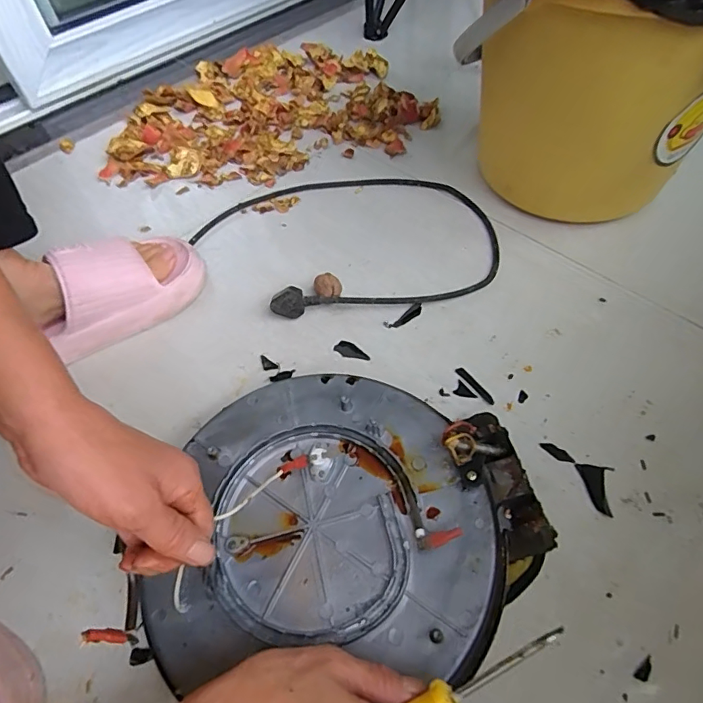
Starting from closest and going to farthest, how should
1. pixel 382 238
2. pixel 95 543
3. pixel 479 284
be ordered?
pixel 95 543 → pixel 479 284 → pixel 382 238

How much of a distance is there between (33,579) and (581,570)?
435 millimetres

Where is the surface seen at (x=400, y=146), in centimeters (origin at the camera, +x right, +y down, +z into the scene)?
(7.2, -30.3, 73.3)

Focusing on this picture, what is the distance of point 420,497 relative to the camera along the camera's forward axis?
0.373 metres

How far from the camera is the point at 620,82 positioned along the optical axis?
1.483 feet

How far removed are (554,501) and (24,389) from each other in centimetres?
38.4

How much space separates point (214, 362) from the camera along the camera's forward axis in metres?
0.516

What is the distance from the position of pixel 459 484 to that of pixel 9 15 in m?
0.913

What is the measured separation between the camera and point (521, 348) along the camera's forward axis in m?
0.503

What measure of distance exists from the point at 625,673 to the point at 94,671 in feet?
1.237

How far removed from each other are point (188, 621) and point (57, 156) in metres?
0.763

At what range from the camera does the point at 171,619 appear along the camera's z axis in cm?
34.8

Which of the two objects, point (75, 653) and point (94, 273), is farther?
point (94, 273)

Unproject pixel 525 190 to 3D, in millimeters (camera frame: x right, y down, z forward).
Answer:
(213, -198, 610)

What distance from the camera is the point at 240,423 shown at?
428 millimetres

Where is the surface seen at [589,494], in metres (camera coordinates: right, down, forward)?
(0.199, 0.119, 0.415)

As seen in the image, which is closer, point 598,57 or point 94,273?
point 598,57

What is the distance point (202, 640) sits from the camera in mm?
342

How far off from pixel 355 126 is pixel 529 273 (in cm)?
37.6

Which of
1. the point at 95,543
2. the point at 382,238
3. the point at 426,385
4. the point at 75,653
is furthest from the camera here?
the point at 382,238

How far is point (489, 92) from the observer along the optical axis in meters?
0.545

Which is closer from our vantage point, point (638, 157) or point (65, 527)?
point (65, 527)

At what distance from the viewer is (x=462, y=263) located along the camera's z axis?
1.888ft
